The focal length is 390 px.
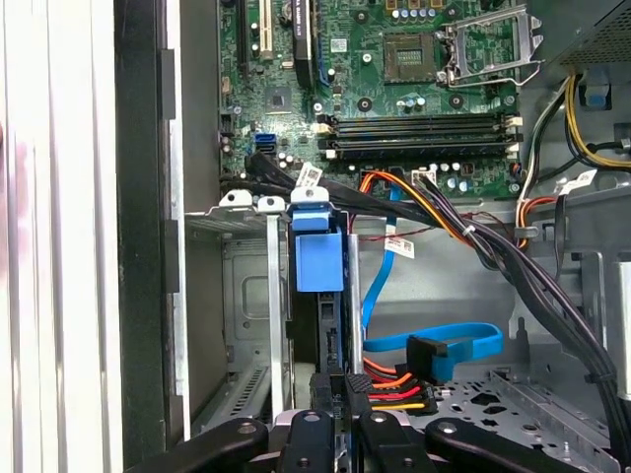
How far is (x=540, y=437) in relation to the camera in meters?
0.222

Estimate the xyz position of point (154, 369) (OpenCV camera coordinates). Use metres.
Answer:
(-0.067, 0.054, 0.164)

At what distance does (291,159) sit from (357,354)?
6.92 inches

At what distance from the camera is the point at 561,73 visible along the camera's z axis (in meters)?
0.304

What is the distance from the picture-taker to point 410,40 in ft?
1.057

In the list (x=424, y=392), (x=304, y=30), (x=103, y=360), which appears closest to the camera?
(x=424, y=392)

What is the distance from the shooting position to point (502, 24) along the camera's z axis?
321 mm

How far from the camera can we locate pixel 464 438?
0.319ft

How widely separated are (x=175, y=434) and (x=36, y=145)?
1.035 feet

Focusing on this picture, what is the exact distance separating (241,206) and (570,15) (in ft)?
0.856

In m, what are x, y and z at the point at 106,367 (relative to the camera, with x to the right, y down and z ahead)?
(-0.183, 0.111, 0.343)

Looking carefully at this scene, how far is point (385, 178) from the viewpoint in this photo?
28.5cm

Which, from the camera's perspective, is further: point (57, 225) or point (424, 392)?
point (57, 225)

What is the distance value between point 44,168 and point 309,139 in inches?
9.53

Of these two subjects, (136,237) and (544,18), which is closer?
(136,237)

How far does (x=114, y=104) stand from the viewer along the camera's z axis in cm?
16.7

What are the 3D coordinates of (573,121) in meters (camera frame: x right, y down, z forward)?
(0.196, -0.091, 0.292)

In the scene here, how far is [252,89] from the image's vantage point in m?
0.326

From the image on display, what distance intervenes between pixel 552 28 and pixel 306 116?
7.56 inches

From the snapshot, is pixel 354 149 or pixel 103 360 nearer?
pixel 354 149

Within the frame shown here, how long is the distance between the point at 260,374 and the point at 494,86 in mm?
294

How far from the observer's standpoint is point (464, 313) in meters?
0.334

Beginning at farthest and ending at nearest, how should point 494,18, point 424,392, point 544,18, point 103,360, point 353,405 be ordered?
point 103,360, point 494,18, point 544,18, point 424,392, point 353,405
